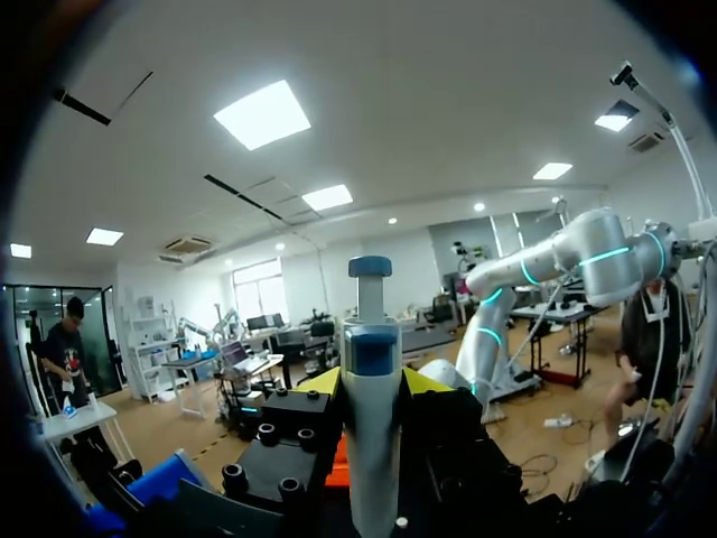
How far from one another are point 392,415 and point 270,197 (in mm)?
3145

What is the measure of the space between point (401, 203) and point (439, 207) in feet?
2.929

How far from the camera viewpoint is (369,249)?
539.2 centimetres

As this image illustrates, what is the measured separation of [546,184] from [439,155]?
2910 millimetres

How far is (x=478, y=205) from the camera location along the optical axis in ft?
14.195

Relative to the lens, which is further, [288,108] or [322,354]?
[322,354]

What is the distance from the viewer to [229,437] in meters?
1.745

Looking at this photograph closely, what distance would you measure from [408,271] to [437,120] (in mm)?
3758

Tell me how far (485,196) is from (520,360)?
284.3 centimetres

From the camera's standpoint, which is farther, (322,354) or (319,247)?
(319,247)

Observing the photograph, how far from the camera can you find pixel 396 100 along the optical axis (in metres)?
1.498

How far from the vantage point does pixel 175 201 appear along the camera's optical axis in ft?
6.238

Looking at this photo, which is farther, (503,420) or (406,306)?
(406,306)

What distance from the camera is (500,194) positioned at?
12.236ft

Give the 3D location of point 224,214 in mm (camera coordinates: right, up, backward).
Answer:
(-1984, 902, -2713)

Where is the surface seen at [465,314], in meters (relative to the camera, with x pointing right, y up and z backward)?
(2.005, -0.709, -4.727)

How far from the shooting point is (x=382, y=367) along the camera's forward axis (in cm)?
8.3

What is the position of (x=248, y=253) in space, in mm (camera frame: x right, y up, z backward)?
(-2607, 576, -4585)

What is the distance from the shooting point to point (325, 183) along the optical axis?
275.2 cm

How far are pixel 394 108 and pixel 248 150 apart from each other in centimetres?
132.6

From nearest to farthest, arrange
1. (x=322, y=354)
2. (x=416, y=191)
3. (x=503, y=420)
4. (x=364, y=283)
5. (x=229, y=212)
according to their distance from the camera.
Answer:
1. (x=364, y=283)
2. (x=503, y=420)
3. (x=322, y=354)
4. (x=229, y=212)
5. (x=416, y=191)

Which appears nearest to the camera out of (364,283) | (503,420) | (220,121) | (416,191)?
(364,283)

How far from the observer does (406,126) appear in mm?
1871
